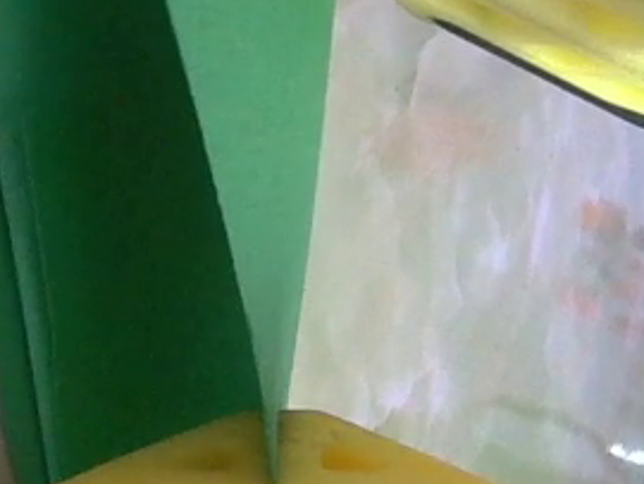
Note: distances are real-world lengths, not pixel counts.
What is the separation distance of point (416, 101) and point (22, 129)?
0.285 ft

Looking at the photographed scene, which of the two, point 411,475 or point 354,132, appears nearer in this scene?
point 411,475

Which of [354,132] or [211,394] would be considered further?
[354,132]

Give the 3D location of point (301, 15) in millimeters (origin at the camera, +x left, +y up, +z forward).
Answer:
(2, 21, 85)

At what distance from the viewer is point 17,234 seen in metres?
0.077

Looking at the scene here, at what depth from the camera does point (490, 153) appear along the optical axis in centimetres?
18.5

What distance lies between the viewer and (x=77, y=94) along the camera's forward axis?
0.254 feet

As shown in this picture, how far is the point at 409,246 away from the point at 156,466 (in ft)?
0.265

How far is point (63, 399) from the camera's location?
0.084m

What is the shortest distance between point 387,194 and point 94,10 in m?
0.076

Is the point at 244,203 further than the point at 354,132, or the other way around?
the point at 354,132

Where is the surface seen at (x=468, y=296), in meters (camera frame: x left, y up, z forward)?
(-0.027, -0.010, 0.181)

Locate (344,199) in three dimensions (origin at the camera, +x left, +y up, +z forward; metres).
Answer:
(-0.003, 0.006, 0.132)

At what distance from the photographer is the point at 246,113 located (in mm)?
79

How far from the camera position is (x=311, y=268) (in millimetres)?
126

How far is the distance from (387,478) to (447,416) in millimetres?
97

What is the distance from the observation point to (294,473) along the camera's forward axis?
0.080 metres

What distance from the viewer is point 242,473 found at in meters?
0.080

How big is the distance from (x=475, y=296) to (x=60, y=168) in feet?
0.386

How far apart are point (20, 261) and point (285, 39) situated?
30 millimetres

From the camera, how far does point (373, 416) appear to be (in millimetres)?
147
